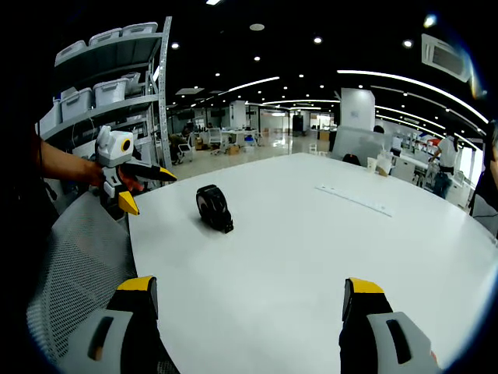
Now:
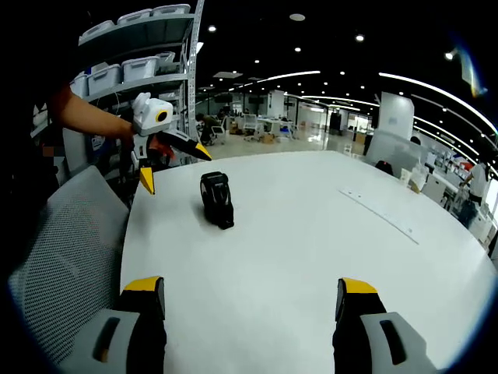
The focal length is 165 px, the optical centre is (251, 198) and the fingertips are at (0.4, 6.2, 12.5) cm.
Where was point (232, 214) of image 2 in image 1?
[230, 219]
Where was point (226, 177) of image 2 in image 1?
[218, 188]
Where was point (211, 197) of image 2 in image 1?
[211, 207]
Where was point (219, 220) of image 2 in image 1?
[221, 225]
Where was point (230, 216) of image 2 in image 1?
[229, 221]
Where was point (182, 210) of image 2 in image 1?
[181, 223]
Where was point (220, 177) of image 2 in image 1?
[215, 189]
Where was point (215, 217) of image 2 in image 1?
[216, 224]
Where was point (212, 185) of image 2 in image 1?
[211, 196]
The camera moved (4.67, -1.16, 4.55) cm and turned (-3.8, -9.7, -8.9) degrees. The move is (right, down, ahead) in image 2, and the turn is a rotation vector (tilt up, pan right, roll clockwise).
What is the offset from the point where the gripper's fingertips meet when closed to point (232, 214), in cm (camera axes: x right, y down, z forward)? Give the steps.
Match in image 1: (230, 219)
Lens distortion: small
Corrected for the turn = (230, 219) rotated by (3.8, 9.7, 8.9) degrees = (256, 207)
Parallax in x = 256 - 232 = 24 px
Pixels from centre = 256 - 251 = 5 px
Depth = (focal length * move right - pixels from centre * move ahead) / parallax = (165 * 4.67 - 5 * 4.55) / 24 = (770.55 - 22.75) / 24 = 747.8 / 24 = 31.2 cm
Right of the camera = (x - centre x) * depth / focal length = (232 - 251) * 31.2 / 165 = -3.6 cm
Down from the camera = (y - centre y) * depth / focal length = (214 - 198) * 31.2 / 165 = 3.0 cm
From the fingertips = (right, down, depth) - fingertips = (-3.6, 3.0, 31.2) - (0.4, 6.2, 12.5) = (-4.0, -3.2, 18.7) cm
Between the fingers? no
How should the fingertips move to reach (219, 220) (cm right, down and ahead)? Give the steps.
Match in image 1: (221, 225)
Lens distortion: small
Corrected for the turn = (221, 225) rotated by (3.8, 9.7, 8.9) degrees = (246, 211)
Parallax in x = 246 - 219 = 27 px
Pixels from centre = 246 - 251 = -5 px
Depth = (focal length * move right - pixels from centre * move ahead) / parallax = (165 * 4.67 - (-5) * 4.55) / 27 = (770.55 - (-22.75)) / 27 = 793.3 / 27 = 29.4 cm
Right of the camera = (x - centre x) * depth / focal length = (219 - 251) * 29.4 / 165 = -5.7 cm
Down from the camera = (y - centre y) * depth / focal length = (220 - 198) * 29.4 / 165 = 3.9 cm
From the fingertips = (right, down, depth) - fingertips = (-5.7, 3.9, 29.4) - (0.4, 6.2, 12.5) = (-6.1, -2.3, 16.9) cm
Between the fingers? no
